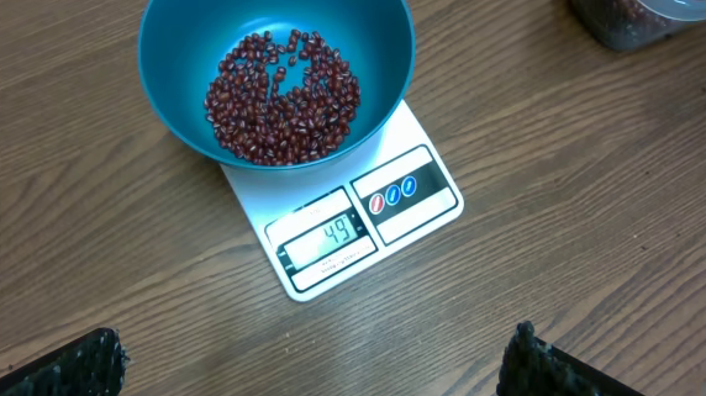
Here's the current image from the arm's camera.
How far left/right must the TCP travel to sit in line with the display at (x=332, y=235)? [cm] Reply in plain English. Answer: Something like 1.0cm to the right.
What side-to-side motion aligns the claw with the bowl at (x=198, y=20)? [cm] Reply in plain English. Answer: Probably 8.6cm to the left.
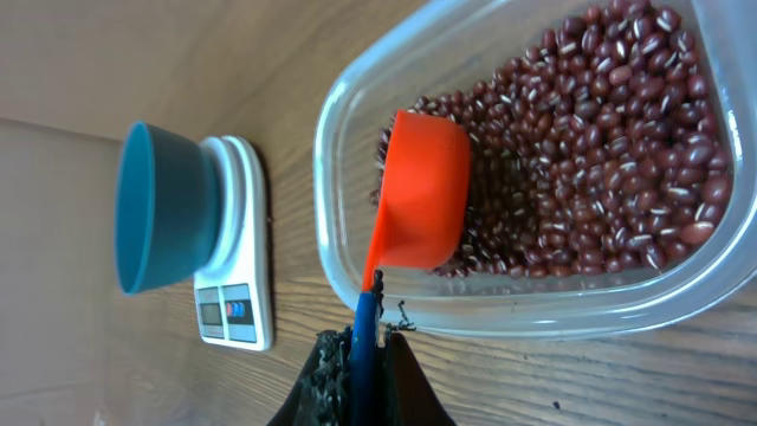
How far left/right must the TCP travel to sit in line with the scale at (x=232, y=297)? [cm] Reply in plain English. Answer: Something like 14.4cm to the left.
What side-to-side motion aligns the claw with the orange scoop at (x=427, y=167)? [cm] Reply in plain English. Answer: Probably 1.8cm to the right.
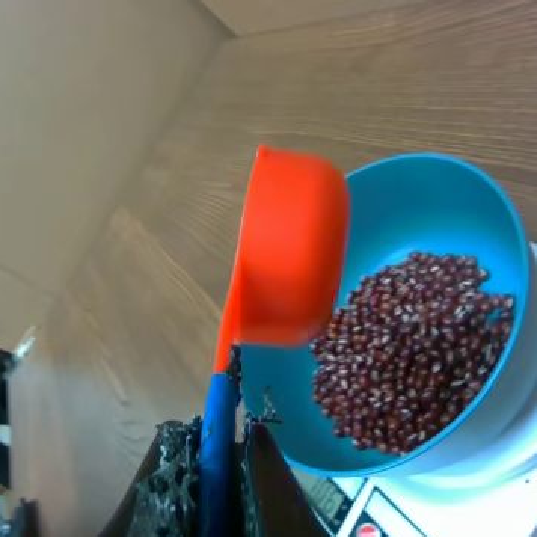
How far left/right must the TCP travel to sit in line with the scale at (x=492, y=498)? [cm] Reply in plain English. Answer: Something like 12.2cm to the right.
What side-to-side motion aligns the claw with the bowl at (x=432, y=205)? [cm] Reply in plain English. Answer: Probably 11.2cm to the right.
